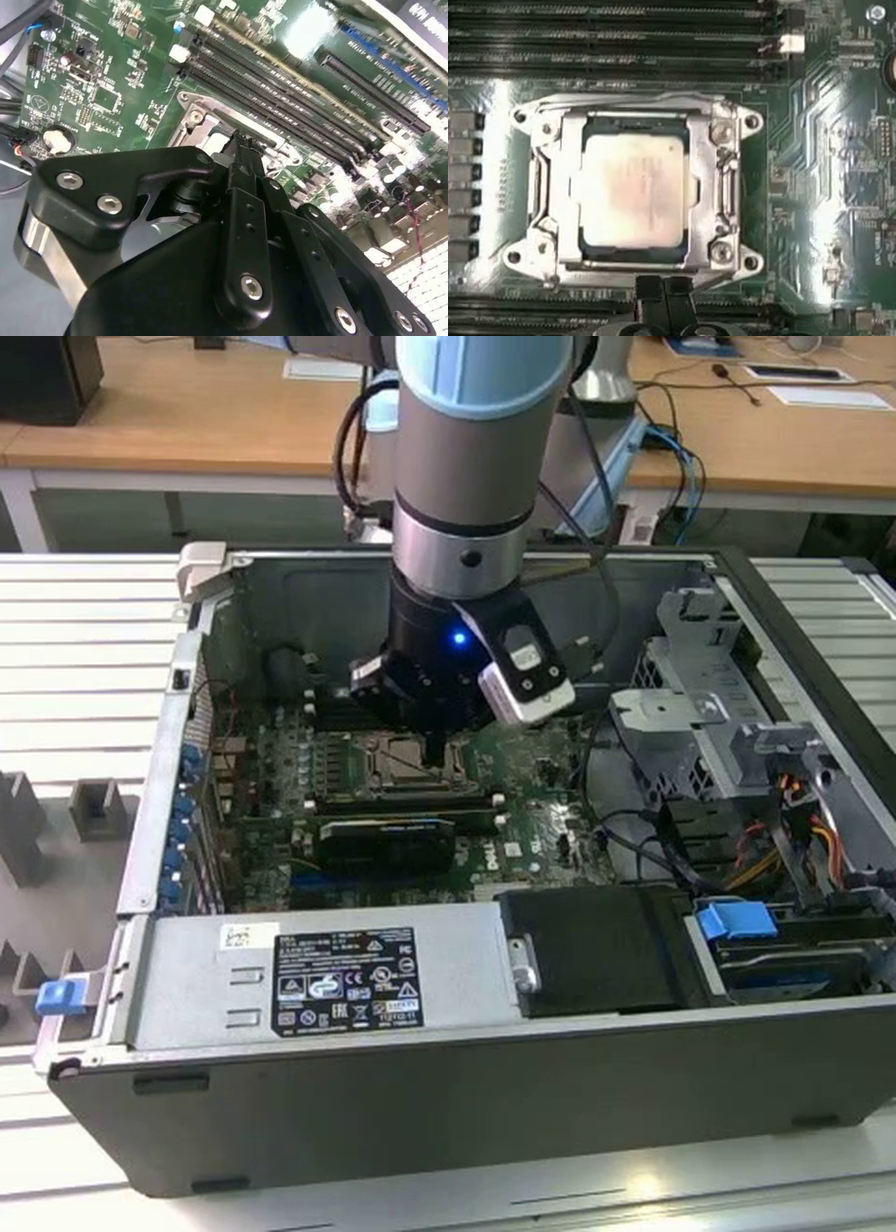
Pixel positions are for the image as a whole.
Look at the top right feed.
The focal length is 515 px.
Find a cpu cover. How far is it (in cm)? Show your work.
Location: (727, 176)
Endpoints: (629, 96), (629, 287)
Size in pixels = 287 - 96 = 191 px
True size ≈ 7.5 cm
Depth = focal length · true size / size in pixels = 515 · 7.5 / 191 = 20.2 cm
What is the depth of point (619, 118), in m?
0.204
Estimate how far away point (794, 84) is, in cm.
21.0
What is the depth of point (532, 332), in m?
0.199
